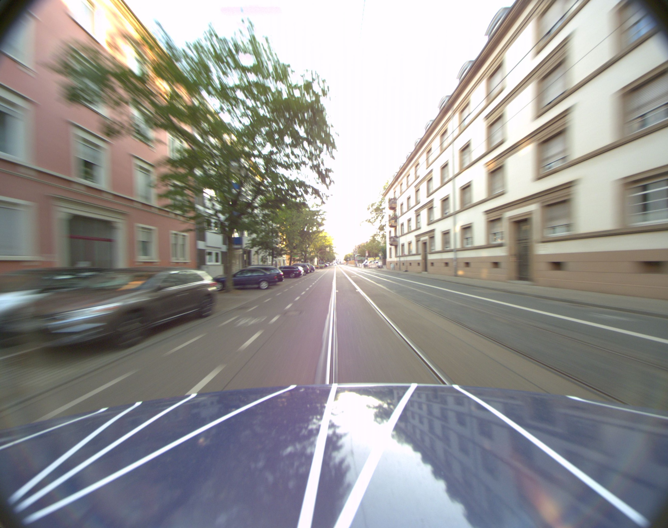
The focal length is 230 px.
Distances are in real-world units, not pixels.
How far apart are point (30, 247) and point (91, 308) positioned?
750 cm

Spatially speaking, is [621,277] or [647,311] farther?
[621,277]

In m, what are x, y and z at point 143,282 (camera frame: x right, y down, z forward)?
(-5.22, 0.42, 6.39)

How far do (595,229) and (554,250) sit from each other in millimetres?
1932

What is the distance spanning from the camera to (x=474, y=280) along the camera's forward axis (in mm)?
17664

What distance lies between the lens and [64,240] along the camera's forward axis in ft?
31.3

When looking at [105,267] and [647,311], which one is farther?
[105,267]

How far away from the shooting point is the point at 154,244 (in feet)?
45.5

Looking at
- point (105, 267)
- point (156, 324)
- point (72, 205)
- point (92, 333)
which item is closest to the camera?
point (92, 333)

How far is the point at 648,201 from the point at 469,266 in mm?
9686

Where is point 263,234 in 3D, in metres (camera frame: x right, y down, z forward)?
(-7.31, -3.29, 23.88)

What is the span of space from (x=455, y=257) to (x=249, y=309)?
58.5 ft

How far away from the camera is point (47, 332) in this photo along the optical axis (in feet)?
12.6

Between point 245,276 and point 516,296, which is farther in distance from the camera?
point 245,276

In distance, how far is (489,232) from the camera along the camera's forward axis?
15945 millimetres

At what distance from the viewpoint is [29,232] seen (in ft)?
26.9

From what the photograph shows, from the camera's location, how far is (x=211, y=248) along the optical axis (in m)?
20.2

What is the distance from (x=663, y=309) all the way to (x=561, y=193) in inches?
234

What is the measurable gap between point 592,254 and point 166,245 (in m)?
21.8

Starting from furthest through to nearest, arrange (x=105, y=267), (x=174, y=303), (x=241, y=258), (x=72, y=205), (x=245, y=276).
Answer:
1. (x=241, y=258)
2. (x=245, y=276)
3. (x=105, y=267)
4. (x=72, y=205)
5. (x=174, y=303)

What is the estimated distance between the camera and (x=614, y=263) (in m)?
8.77

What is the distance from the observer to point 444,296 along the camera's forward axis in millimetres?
10998

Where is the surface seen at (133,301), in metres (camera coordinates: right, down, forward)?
(-4.16, 0.72, 4.83)
